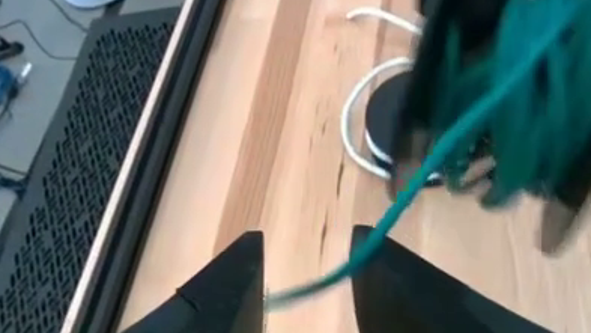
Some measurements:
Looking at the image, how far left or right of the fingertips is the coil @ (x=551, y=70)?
Approximately 40 mm right.
